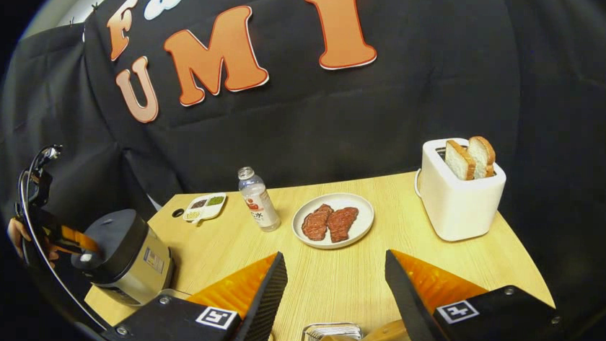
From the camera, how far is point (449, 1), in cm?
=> About 38.4 cm.
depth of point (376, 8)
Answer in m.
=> About 0.460 m.
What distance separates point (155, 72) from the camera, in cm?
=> About 68.2 cm.
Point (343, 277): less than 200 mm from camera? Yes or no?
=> No.
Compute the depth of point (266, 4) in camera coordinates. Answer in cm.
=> About 50.4 cm.
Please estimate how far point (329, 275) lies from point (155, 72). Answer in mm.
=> About 941 mm.
